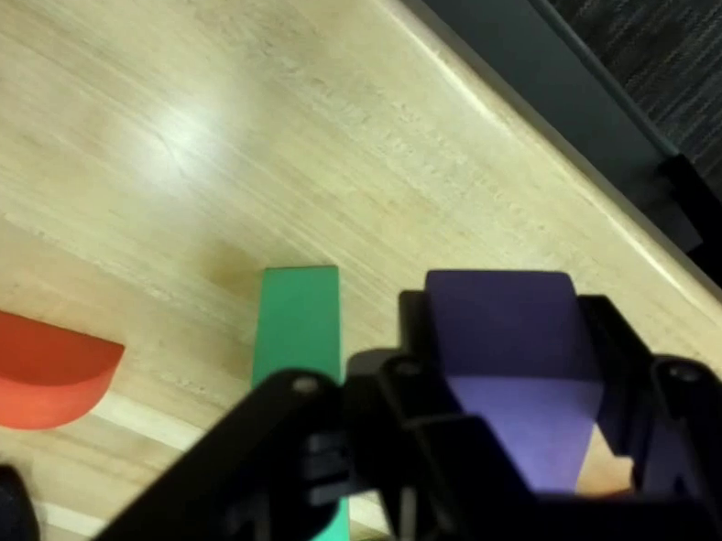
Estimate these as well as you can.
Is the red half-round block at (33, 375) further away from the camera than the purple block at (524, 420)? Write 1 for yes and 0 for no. 1
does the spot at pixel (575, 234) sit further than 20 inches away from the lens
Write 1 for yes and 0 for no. 0
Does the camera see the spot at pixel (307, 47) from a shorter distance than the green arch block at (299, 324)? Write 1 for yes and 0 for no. 1
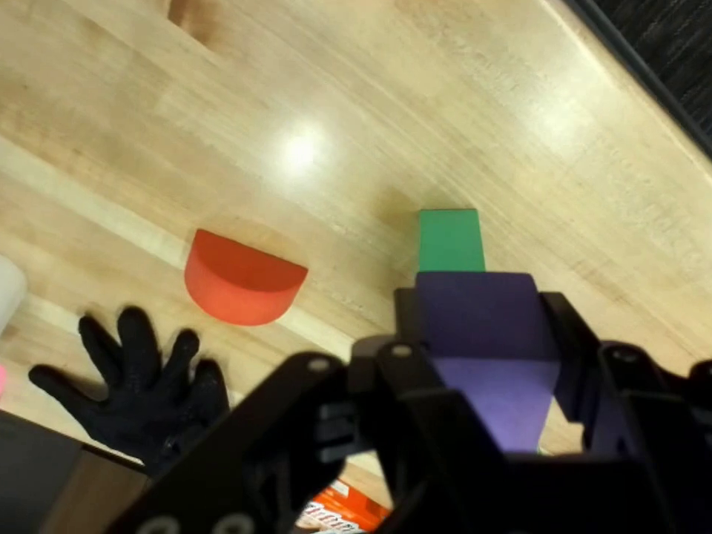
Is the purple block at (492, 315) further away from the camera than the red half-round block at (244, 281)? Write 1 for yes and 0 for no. 0
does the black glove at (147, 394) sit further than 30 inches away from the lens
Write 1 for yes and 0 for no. 0
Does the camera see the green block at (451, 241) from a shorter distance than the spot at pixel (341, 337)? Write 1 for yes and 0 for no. 1
